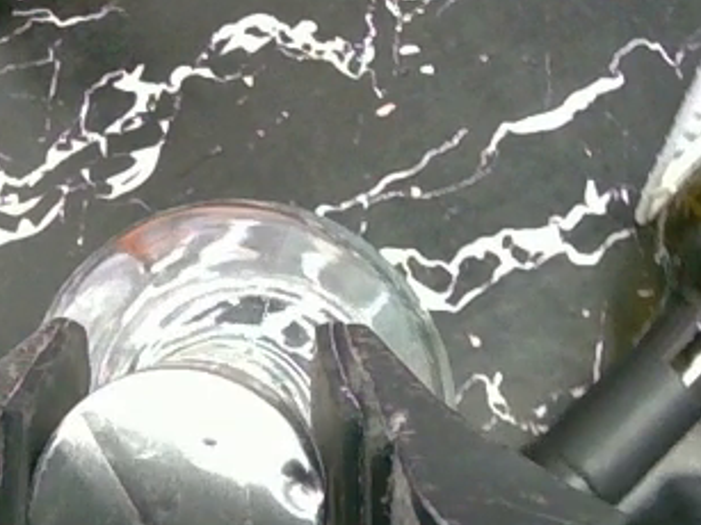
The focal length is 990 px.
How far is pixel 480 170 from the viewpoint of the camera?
377 millimetres

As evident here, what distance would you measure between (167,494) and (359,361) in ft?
0.096

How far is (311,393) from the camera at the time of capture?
13.0cm

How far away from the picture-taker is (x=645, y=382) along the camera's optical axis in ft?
0.943

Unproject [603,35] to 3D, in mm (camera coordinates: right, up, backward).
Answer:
(98, 89, -395)

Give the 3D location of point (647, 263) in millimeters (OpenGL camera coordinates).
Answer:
(103, 0, -360)

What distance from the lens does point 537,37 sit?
15.63 inches

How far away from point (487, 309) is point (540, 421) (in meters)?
0.043

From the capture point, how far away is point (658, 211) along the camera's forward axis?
0.347 m

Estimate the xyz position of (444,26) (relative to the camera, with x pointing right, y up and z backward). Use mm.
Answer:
(37, 95, -401)

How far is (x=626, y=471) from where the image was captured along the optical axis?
28.0 centimetres

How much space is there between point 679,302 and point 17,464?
239 millimetres

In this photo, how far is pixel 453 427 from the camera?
102 millimetres

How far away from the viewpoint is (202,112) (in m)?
0.393

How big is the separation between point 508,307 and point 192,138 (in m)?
0.138

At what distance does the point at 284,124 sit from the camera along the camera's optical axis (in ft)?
1.276

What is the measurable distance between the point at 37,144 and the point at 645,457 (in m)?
0.256
